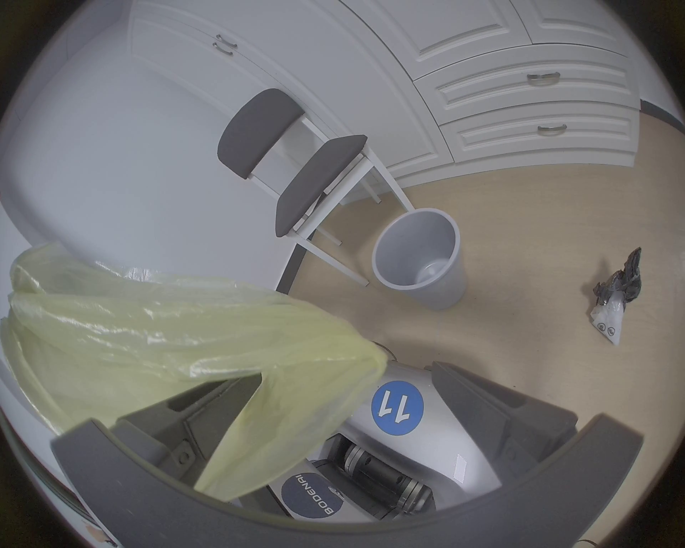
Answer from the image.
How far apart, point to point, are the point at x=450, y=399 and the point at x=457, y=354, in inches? It's about 19 inches.
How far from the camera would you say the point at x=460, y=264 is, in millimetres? 378 millimetres.
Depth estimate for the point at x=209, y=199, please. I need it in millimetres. Close to 881 millimetres.
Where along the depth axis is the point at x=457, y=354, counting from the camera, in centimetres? It's roughly 44 centimetres from the lens.
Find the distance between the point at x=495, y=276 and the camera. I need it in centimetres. 45 centimetres.
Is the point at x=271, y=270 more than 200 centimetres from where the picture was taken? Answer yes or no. No.
